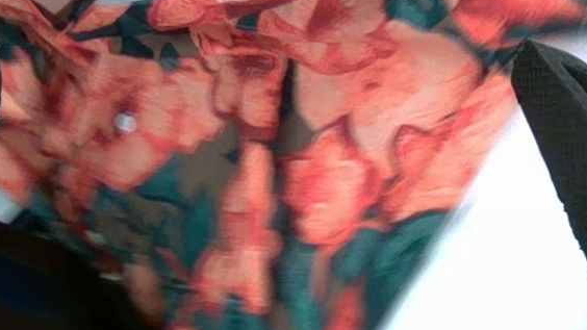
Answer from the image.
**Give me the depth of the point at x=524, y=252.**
~34 cm

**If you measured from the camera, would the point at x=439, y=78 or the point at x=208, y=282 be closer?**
The point at x=439, y=78

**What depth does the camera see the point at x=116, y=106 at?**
~49 cm

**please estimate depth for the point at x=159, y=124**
~48 cm

